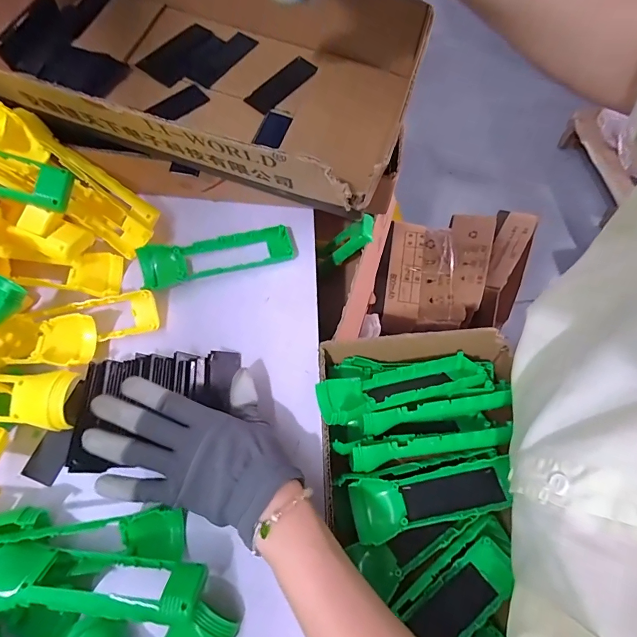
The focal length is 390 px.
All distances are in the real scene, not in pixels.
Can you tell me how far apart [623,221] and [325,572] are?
31.2cm

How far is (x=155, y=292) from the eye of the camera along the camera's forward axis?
16.31 inches

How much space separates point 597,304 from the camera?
26.3 cm

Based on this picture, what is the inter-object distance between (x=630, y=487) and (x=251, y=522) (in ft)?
0.761

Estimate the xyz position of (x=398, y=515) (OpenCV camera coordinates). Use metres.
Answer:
(0.072, 0.177, 0.351)

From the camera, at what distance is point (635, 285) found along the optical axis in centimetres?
23.7

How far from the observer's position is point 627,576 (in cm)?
17.5

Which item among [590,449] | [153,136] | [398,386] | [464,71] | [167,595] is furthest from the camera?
[464,71]

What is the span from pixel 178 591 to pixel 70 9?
1.916ft

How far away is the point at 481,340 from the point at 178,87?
0.418 meters

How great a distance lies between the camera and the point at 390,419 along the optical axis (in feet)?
1.211

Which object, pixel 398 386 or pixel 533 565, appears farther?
pixel 398 386

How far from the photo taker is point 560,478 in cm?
22.3

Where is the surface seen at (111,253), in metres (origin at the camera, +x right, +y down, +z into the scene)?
(-0.218, -0.069, 0.412)

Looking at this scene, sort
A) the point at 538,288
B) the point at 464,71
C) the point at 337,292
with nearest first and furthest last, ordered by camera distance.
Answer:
the point at 337,292 → the point at 464,71 → the point at 538,288

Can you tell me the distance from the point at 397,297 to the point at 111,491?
21.10 inches

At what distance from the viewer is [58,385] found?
341 mm

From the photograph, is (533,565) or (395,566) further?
(395,566)

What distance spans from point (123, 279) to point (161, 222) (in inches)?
3.35

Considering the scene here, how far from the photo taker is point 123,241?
0.419 metres

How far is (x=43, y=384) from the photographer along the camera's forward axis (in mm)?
337

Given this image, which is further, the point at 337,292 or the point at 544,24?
the point at 337,292

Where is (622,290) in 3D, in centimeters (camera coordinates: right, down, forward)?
(19.1, -1.7, 24.6)
